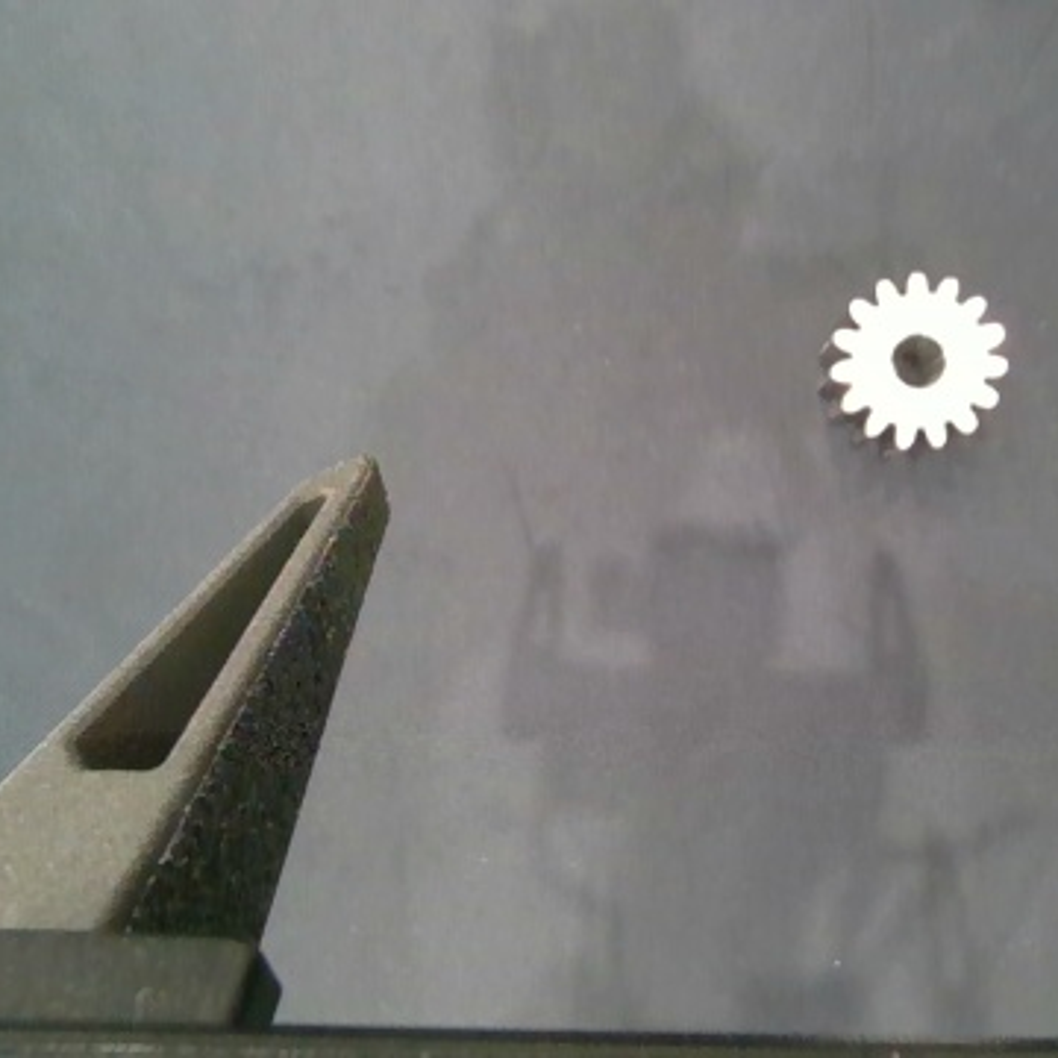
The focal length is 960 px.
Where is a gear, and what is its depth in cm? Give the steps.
Location: (915, 365)
Endpoints: (862, 430), (964, 301)
Apparent size = √((964 − 862)² + (430 − 301)²) = 164 px
Physical size ≈ 4.6 cm
Distance = focal length × physical size / apparent size = 960 × 4.6 / 164 = 26.9 cm
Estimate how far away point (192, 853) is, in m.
0.075
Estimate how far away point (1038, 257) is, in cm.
30.2
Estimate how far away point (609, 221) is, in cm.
30.3
